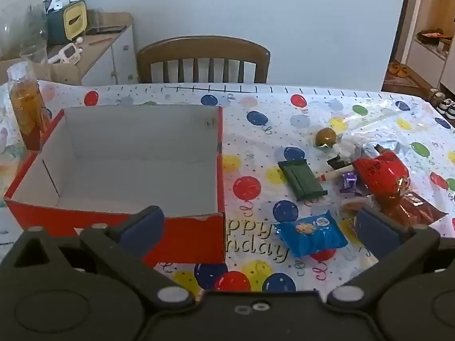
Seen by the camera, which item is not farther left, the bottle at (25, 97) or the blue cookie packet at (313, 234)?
The blue cookie packet

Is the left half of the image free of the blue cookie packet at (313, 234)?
Yes

